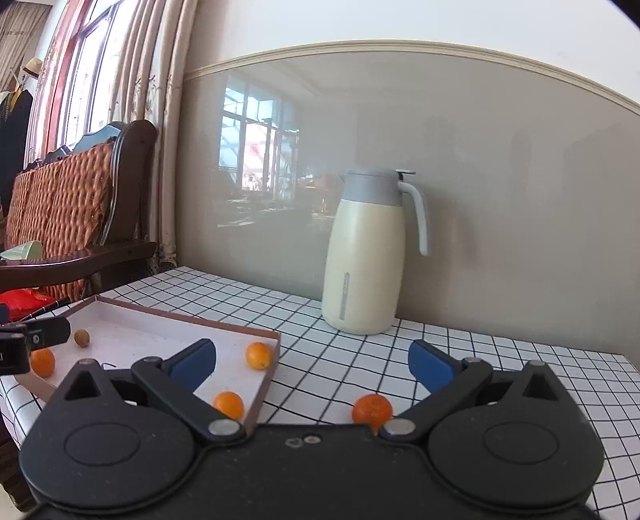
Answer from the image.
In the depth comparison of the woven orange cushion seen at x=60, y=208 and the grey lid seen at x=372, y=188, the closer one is the grey lid.
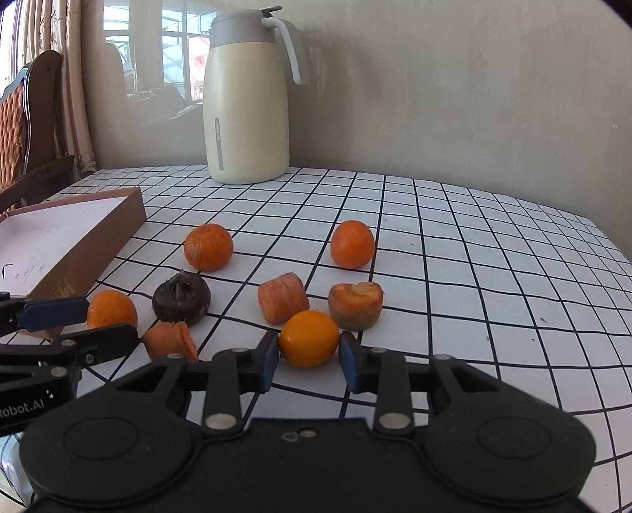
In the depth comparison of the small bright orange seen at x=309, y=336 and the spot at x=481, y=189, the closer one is the small bright orange seen at x=309, y=336.
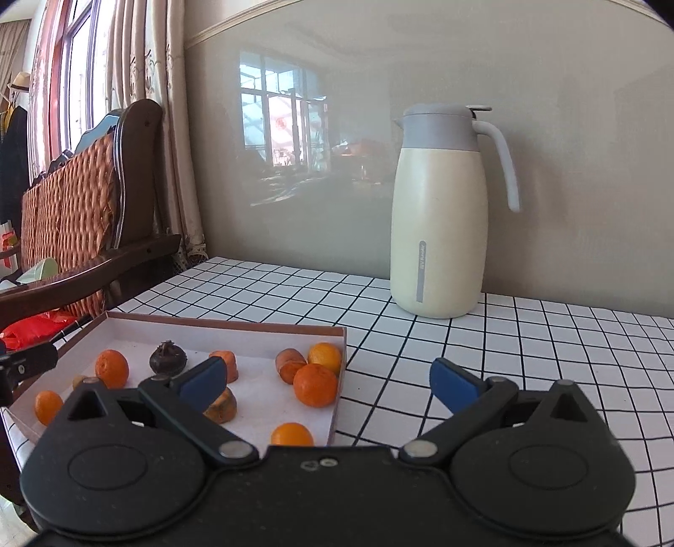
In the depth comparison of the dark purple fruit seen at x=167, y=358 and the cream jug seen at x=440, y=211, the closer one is the dark purple fruit.
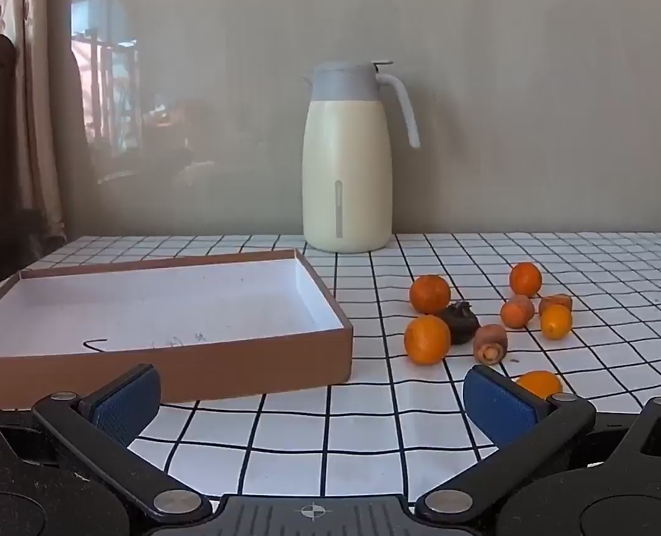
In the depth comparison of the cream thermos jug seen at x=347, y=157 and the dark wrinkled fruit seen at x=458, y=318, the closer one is the dark wrinkled fruit.
